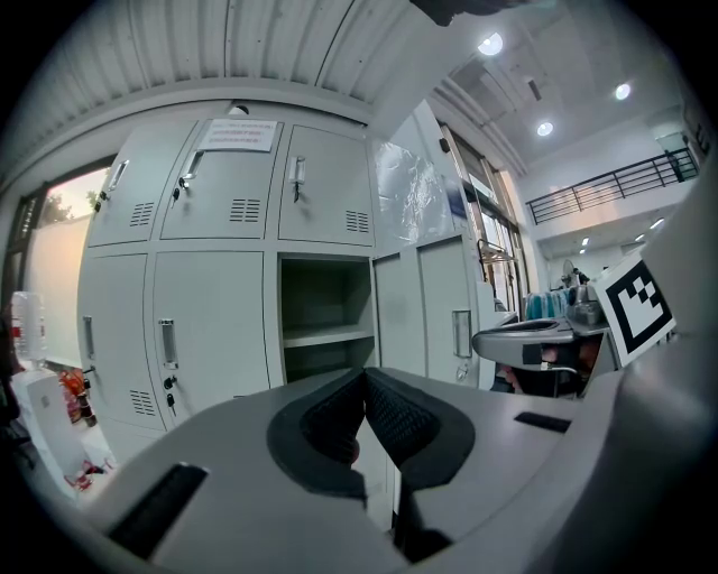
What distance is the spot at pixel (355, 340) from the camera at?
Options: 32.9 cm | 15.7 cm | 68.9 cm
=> 68.9 cm
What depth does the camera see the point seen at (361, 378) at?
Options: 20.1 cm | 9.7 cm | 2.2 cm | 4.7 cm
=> 9.7 cm
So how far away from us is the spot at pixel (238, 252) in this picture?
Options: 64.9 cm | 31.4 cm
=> 31.4 cm
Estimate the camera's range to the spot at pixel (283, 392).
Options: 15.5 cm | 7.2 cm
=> 7.2 cm
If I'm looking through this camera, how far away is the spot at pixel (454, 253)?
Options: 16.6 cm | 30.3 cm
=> 30.3 cm
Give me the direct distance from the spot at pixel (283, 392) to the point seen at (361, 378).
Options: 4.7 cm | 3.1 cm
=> 4.7 cm
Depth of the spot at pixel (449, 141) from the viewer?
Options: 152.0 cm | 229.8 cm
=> 229.8 cm
